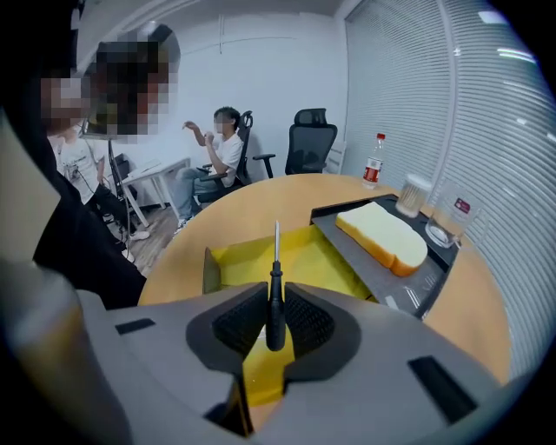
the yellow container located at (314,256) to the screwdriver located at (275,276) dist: 0.136 meters
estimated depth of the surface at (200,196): 1.117 meters
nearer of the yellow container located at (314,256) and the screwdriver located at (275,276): The screwdriver
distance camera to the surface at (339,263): 0.212 meters
